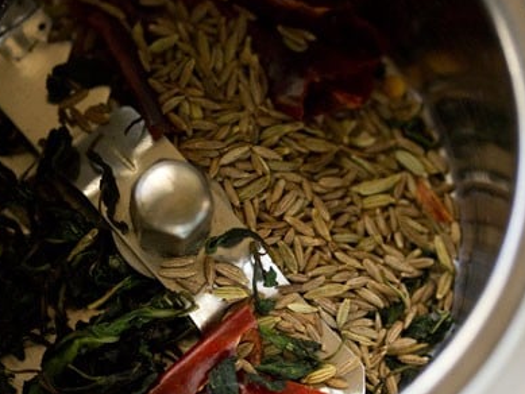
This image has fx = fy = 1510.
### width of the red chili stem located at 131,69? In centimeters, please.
0.3 centimeters

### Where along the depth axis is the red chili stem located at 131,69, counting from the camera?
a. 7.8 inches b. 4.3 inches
a

